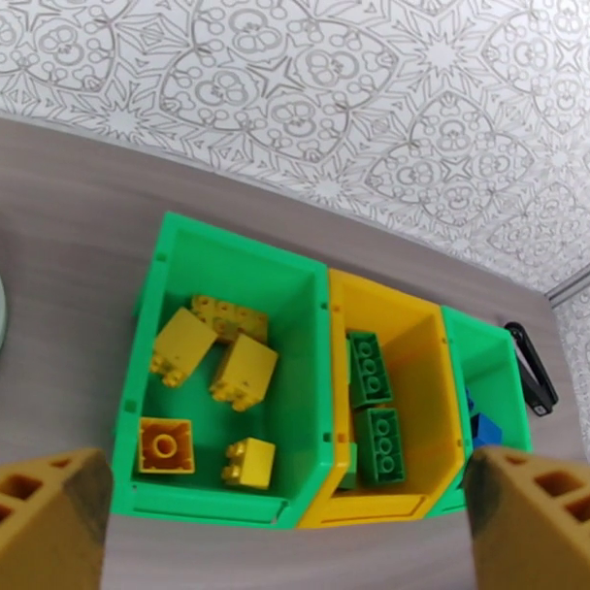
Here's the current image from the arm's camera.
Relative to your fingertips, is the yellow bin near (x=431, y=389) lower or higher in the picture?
higher
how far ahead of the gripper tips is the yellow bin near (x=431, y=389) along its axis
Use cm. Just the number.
17.4
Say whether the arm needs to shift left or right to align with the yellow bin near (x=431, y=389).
right
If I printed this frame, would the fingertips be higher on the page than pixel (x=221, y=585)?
yes
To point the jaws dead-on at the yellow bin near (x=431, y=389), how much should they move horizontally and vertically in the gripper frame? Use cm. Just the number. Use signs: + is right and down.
12.3, 13.6
